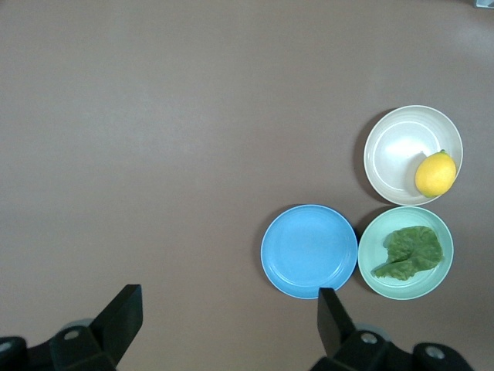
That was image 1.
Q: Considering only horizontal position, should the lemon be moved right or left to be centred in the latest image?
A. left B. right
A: A
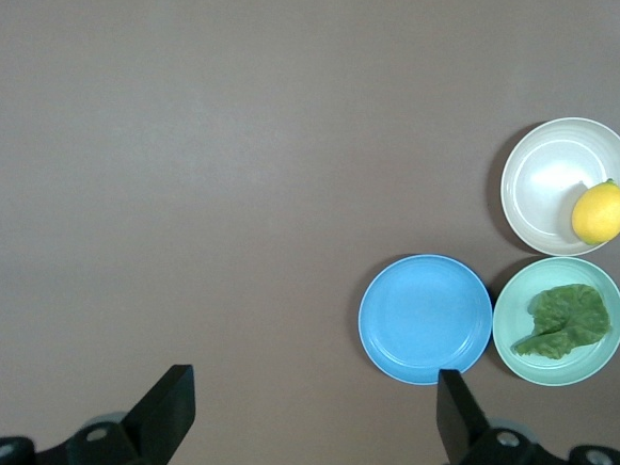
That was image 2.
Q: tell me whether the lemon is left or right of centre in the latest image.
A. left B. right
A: B
